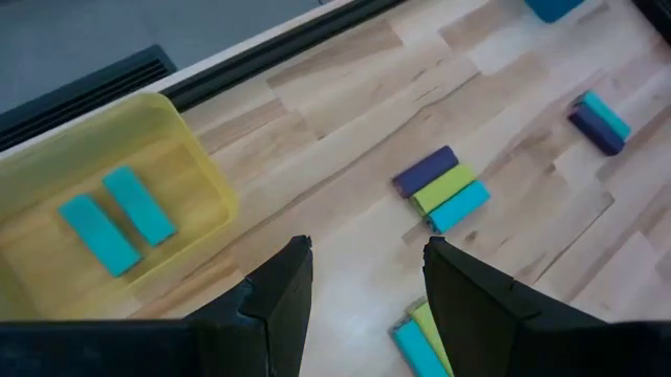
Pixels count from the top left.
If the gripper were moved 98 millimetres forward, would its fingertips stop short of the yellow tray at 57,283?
yes
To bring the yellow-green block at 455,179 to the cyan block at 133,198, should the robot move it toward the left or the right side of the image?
left
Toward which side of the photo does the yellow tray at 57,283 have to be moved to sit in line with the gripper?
right
